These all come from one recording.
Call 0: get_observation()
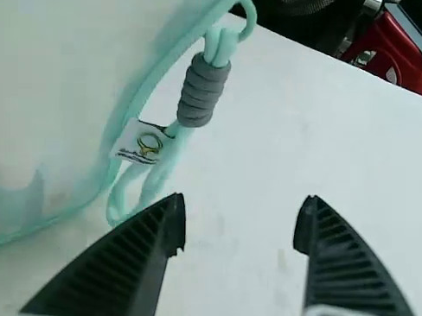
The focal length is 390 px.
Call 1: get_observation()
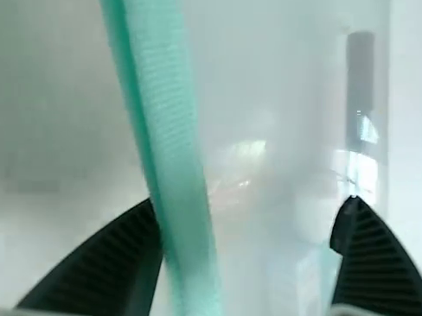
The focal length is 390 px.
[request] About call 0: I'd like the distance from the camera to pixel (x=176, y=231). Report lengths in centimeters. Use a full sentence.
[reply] Measured from the camera, pixel (x=176, y=231) is 12.6 centimetres away.
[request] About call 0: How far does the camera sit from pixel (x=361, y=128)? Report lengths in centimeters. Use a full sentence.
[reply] The photo places pixel (x=361, y=128) at a depth of 37.3 centimetres.
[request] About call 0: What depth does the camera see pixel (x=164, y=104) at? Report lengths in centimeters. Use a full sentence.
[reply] Measured from the camera, pixel (x=164, y=104) is 31.8 centimetres away.
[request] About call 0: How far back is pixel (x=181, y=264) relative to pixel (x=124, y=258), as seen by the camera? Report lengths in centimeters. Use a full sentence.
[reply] Pixel (x=181, y=264) is more remote from the camera than pixel (x=124, y=258) by 14.8 centimetres.
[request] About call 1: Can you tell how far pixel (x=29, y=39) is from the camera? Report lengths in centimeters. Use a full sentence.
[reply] The camera's distance to pixel (x=29, y=39) comes out to 11.5 centimetres.
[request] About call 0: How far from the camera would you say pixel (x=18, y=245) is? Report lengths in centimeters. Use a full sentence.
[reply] The camera's distance to pixel (x=18, y=245) comes out to 22.7 centimetres.
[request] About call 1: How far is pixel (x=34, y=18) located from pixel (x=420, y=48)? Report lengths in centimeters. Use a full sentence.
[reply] The distance from pixel (x=34, y=18) to pixel (x=420, y=48) is 22.3 centimetres.
